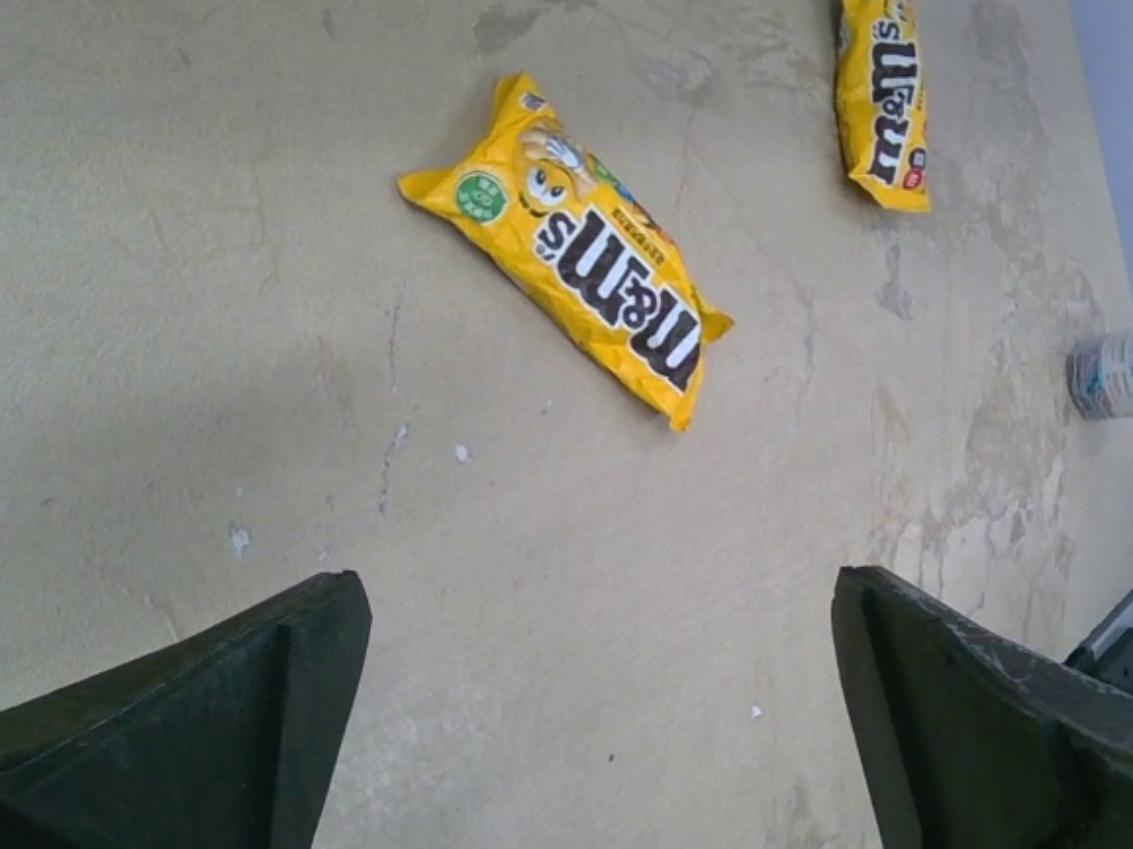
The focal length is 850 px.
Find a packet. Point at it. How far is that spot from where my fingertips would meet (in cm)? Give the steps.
Where the fingertips would meet: pixel (601, 588), depth ≈ 14.8 cm
Packet: pixel (532, 197), depth ≈ 26.8 cm
Forward = object depth − fingertip depth = 26.8 − 14.8 = 12.0 cm
Right of the fingertips ≈ -2.8 cm
Down from the fingertips ≈ -10.4 cm
Distance = √(forward² + right² + down²) = √(12.0² + (-2.8)² + (-10.4)²) = 16.1 cm
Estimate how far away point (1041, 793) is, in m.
0.078
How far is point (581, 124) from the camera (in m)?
0.314
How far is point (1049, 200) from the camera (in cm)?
58.8
